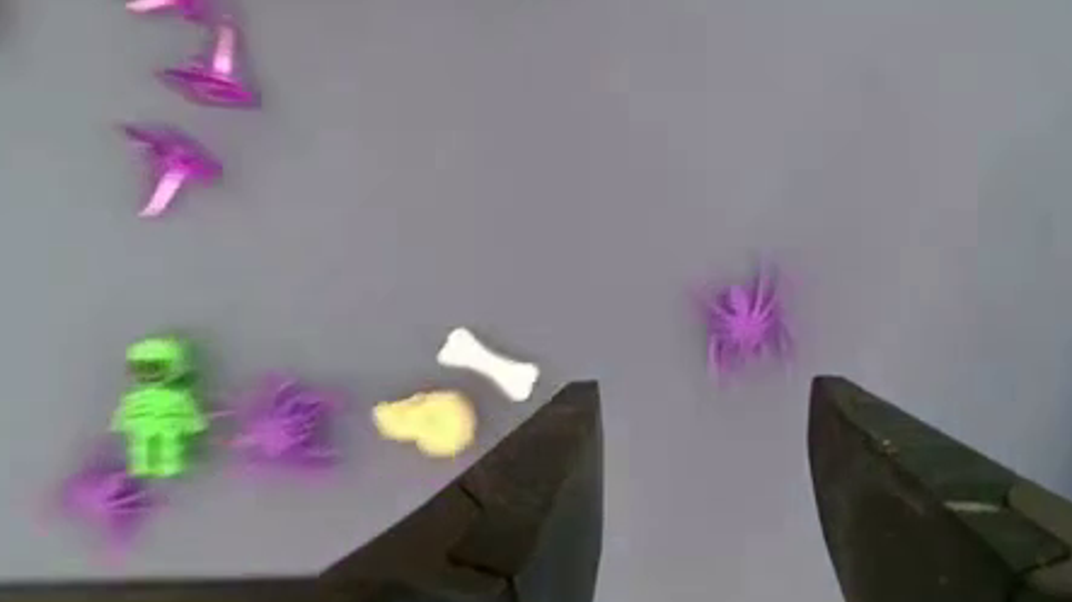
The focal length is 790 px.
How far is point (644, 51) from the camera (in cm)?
19.8
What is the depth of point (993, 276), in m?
0.205
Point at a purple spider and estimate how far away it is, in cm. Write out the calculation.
Pixel: (744, 315)
Opposite edges: (727, 286), (754, 359)
Size in the image = √((754 - 727)² + (359 - 286)²) = 78 px
True size ≈ 2.0 cm
Distance from the camera = focal length · true size / size in the image = 790 · 2.0 / 78 = 20.3 cm
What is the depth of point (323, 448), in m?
0.205
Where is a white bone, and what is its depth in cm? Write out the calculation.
Pixel: (465, 354)
Opposite edges: (446, 343), (532, 386)
Size in the image = √((532 - 446)² + (386 - 343)²) = 96 px
True size ≈ 2.4 cm
Distance from the camera = focal length · true size / size in the image = 790 · 2.4 / 96 = 19.8 cm
